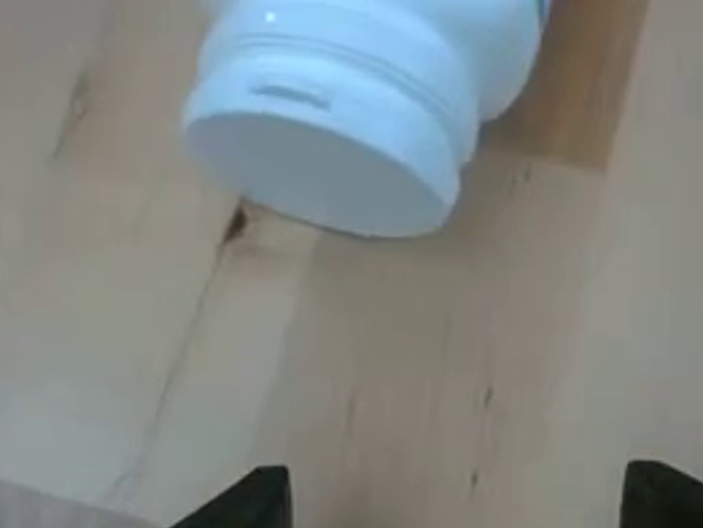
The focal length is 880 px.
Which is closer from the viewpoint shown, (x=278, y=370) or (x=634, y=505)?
(x=634, y=505)

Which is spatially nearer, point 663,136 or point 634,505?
point 634,505

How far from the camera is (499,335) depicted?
0.139 meters

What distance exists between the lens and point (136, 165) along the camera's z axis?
147mm

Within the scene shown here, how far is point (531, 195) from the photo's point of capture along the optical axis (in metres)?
0.145

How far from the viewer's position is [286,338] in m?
0.139

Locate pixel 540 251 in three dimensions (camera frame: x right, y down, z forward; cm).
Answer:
(3.1, -0.2, 14.2)

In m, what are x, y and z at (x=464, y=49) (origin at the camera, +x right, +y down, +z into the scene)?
(0.015, -0.027, 0.116)

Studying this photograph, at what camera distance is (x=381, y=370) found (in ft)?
0.451

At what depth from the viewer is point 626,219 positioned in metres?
0.144

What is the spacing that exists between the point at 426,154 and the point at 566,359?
4.5 cm

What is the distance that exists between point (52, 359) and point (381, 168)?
0.062 meters

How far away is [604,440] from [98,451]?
79 mm

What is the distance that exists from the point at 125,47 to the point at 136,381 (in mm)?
57

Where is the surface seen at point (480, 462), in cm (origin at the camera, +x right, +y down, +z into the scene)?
(2.0, 3.1, 13.3)

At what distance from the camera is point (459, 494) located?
132 mm

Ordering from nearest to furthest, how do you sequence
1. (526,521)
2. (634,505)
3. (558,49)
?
(634,505) < (526,521) < (558,49)

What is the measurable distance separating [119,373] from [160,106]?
45mm

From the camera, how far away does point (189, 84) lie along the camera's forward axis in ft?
0.496

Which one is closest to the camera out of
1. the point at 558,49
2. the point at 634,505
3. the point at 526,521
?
the point at 634,505

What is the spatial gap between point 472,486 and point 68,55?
0.323ft

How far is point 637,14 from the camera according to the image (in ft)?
0.506

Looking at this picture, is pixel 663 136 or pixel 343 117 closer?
pixel 343 117
